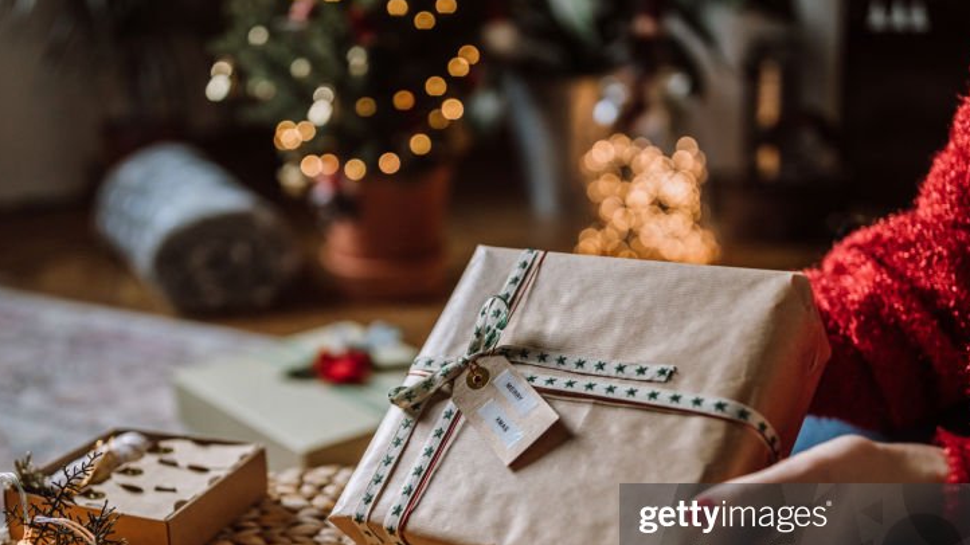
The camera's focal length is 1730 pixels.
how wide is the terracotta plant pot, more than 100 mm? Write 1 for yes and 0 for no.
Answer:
1
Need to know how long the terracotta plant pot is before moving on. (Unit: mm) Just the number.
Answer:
202
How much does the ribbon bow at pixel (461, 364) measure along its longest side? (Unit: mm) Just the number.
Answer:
79
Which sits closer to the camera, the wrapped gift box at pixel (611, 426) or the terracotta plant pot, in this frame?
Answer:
wrapped gift box
